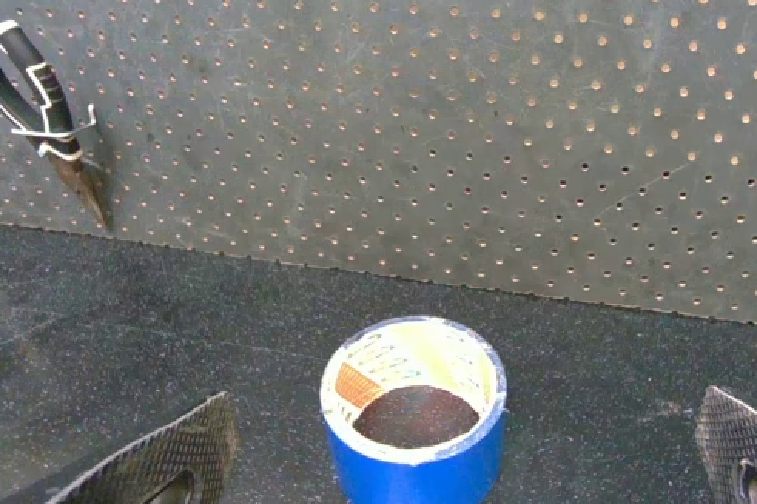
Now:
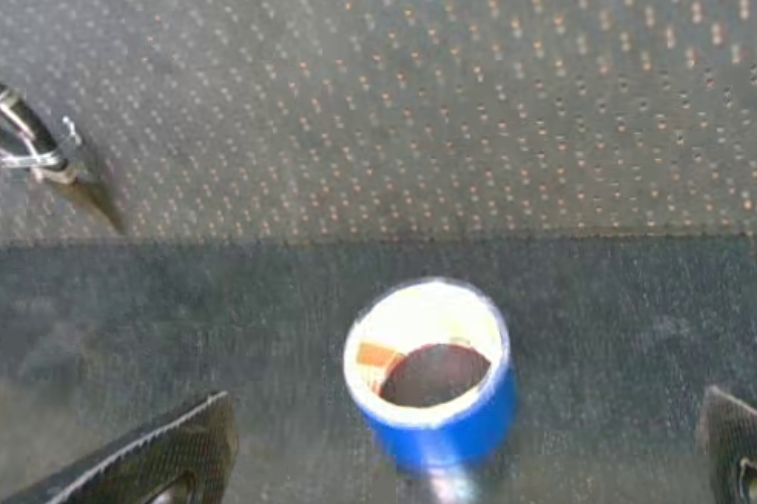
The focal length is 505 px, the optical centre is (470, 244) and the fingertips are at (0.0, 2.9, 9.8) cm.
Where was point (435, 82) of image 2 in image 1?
[466, 126]
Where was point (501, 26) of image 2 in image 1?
[541, 82]
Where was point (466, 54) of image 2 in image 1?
[501, 104]
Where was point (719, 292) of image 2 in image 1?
[725, 377]
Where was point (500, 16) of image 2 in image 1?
[541, 72]
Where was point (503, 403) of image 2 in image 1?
[490, 452]
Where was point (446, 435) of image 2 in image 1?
[423, 480]
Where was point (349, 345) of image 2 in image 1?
[328, 370]
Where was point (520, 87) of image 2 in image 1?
[549, 144]
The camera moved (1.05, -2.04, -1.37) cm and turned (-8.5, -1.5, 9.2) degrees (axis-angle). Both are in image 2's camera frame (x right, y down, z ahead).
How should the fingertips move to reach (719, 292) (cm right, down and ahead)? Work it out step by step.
Same point in image 1: (725, 377)
Lens distortion: small
Corrected for the turn = (725, 377) rotated by (8.5, 1.5, -9.2) degrees = (748, 258)
Disparity in y = 258 - 292 = -34 px
Pixels from centre = 258 - 244 = 14 px
Depth = (focal length × move down - pixels from centre × move ahead) / disparity = (505 × (-2.04) - 14 × (-1.37)) / (-34) = (-1030.2 - (-19.18)) / (-34) = -1011.02 / (-34) = 29.7 cm
Right of the camera = (x - centre x) × depth / focal length = (719 - 470) × 29.7 / 505 = 14.6 cm
Down from the camera = (y - centre y) × depth / focal length = (292 - 244) × 29.7 / 505 = 2.8 cm
Offset = (right, down, depth) - fingertips = (14.6, 2.8, 29.7) - (0.0, 2.9, 9.8) = (14.6, -0.1, 19.9) cm
Between the fingers? no
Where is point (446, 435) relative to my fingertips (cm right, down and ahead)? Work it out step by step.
Same point in image 1: (423, 480)
Lens distortion: small
Corrected for the turn = (423, 480) rotated by (8.5, 1.5, -9.2) degrees = (469, 397)
Disparity in y = 397 - 435 = -38 px
Pixels from centre = 397 - 244 = 153 px
Depth = (focal length × move down - pixels from centre × move ahead) / disparity = (505 × (-2.04) - 153 × (-1.37)) / (-38) = (-1030.2 - (-209.61)) / (-38) = -820.59 / (-38) = 21.6 cm
Right of the camera = (x - centre x) × depth / focal length = (446 - 470) × 21.6 / 505 = -1.0 cm
Down from the camera = (y - centre y) × depth / focal length = (435 - 244) × 21.6 / 505 = 8.2 cm
Offset = (right, down, depth) - fingertips = (-1.0, 8.2, 21.6) - (0.0, 2.9, 9.8) = (-1.0, 5.3, 11.8) cm
Between the fingers? no
